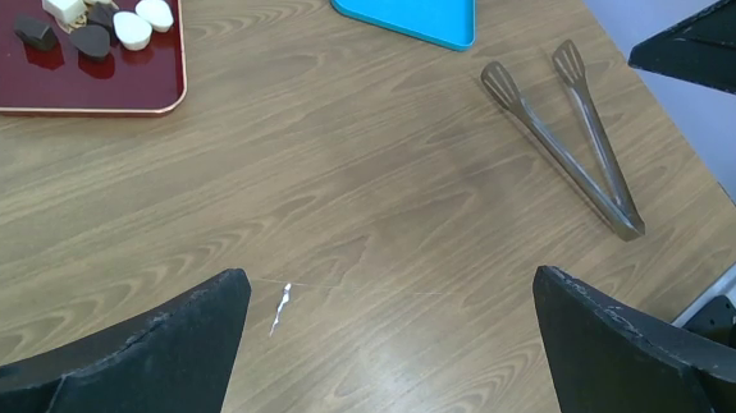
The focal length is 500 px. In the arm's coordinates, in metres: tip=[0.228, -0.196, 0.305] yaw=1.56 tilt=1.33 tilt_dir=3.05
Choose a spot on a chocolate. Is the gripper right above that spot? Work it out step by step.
Chocolate: pixel (36, 32)
Going straight down, the gripper lands at: (272, 387)
Error right in the image ≈ -0.230 m
Error up in the image ≈ 0.276 m
Image right, in the arm's axes = (cos(yaw), sin(yaw)) = (cos(1.56), sin(1.56)) = (0.011, 1.000)
Image up, in the arm's axes = (-sin(yaw), cos(yaw)) = (-1.000, 0.011)
Move = error right × image right + error up × image up = -0.230 × (0.011, 1.000) + 0.276 × (-1.000, 0.011) = (-0.279, -0.227) m
New position = tip + move = (0.228, -0.196) + (-0.279, -0.227) = (-0.051, -0.423) m
Distance to move = √((-0.279)² + (-0.227)²) = 0.360 m
Lined up (within 0.02 m)? 0.360 ≥ 0.02, so no
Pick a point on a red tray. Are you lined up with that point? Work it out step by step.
Red tray: pixel (24, 81)
Going straight down, the gripper lands at: (272, 387)
Error right in the image ≈ -0.235 m
Error up in the image ≈ 0.239 m
Image right, in the arm's axes = (cos(yaw), sin(yaw)) = (cos(1.56), sin(1.56)) = (0.011, 1.000)
Image up, in the arm's axes = (-sin(yaw), cos(yaw)) = (-1.000, 0.011)
Move = error right × image right + error up × image up = -0.235 × (0.011, 1.000) + 0.239 × (-1.000, 0.011) = (-0.242, -0.232) m
New position = tip + move = (0.228, -0.196) + (-0.242, -0.232) = (-0.014, -0.428) m
Distance to move = √((-0.242)² + (-0.232)²) = 0.335 m
Lined up (within 0.02 m)? 0.335 ≥ 0.02, so no
